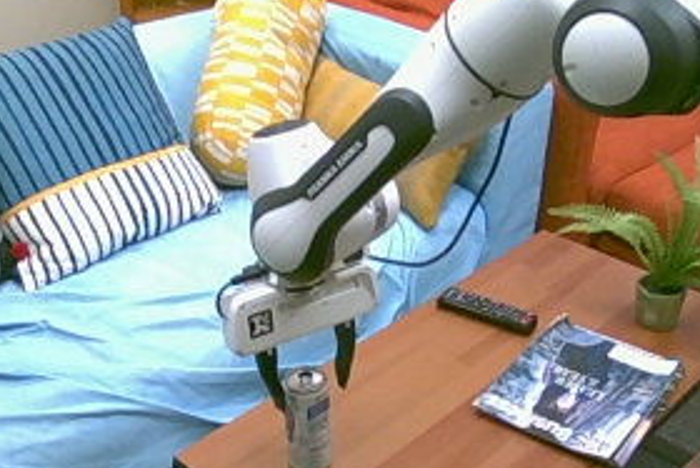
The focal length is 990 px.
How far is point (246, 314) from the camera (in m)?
1.135
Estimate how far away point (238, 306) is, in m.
1.127
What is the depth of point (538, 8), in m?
0.804
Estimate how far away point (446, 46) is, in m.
0.862
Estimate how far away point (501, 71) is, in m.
0.846
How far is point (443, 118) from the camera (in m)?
0.879
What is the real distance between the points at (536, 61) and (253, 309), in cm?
45.4
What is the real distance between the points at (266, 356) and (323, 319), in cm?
8.3
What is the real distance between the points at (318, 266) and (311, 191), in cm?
8.0
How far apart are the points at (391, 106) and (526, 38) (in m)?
0.132
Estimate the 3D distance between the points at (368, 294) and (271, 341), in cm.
13.8
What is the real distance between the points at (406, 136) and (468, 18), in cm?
11.2
